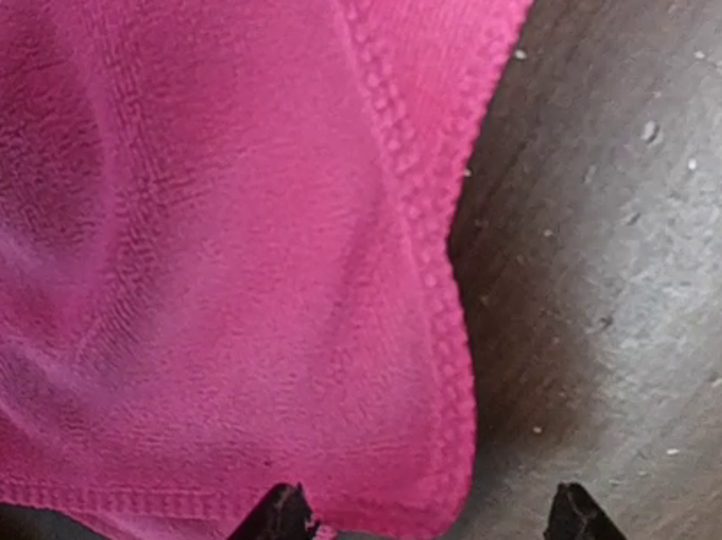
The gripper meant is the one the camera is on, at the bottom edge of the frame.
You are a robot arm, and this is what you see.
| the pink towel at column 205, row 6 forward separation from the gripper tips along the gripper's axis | 3.8 cm |
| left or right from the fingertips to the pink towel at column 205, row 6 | left |
